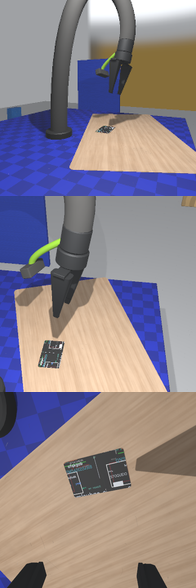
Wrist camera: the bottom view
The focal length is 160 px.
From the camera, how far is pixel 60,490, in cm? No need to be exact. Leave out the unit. 24
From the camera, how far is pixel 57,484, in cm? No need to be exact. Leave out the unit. 24
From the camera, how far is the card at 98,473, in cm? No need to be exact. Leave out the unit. 21
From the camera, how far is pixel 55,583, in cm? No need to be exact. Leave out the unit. 31
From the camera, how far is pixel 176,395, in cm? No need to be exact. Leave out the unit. 17
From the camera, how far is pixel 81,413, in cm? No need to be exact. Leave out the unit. 20
